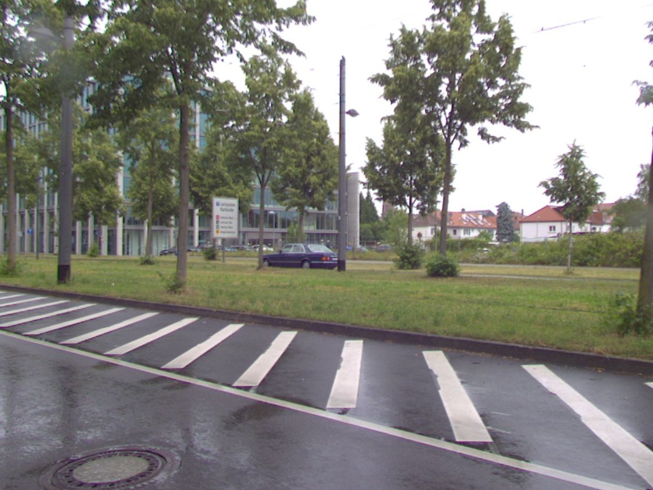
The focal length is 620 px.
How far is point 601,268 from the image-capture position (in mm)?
39213

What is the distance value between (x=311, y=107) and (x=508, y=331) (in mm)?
23083

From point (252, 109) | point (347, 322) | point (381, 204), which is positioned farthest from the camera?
point (381, 204)

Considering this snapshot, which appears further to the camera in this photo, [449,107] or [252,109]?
[252,109]

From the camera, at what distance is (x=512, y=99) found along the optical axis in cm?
2111

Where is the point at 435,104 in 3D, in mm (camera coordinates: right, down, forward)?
(4010, -5013, 22445)

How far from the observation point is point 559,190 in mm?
31530

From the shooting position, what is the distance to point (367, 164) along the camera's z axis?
38033mm

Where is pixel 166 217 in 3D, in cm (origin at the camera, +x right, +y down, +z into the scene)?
(-1501, -260, 5854)

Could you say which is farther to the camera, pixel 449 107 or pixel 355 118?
pixel 355 118

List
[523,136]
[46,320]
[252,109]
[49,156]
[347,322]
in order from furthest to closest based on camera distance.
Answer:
1. [49,156]
2. [252,109]
3. [523,136]
4. [46,320]
5. [347,322]

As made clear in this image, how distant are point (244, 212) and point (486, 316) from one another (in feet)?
134

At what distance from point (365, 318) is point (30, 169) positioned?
39.6 metres

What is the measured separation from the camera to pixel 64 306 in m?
14.5

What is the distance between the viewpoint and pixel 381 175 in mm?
37166

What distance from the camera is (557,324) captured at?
9.02m

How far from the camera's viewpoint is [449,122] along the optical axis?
23.2m

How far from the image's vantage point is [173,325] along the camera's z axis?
1068cm

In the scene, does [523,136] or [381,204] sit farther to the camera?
[381,204]

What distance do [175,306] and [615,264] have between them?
33.8 metres

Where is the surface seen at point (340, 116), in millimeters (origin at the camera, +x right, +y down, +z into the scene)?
(591, -5219, 25694)

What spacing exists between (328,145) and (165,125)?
40.3ft

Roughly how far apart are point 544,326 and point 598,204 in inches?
913
